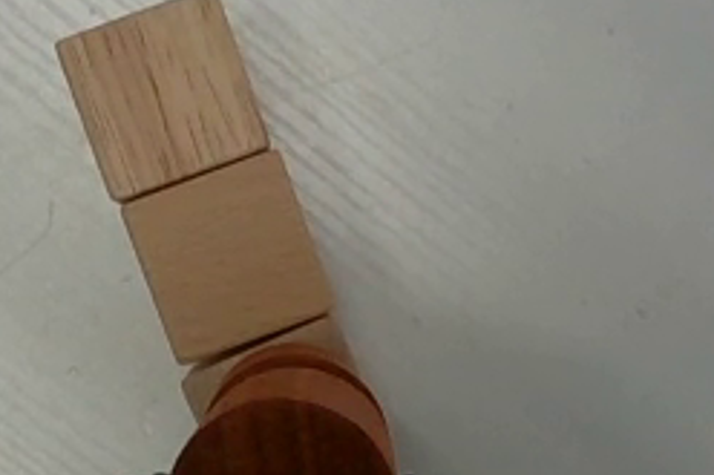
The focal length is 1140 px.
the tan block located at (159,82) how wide 2.9 centimeters.
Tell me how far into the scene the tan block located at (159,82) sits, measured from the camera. 19.5 centimeters.
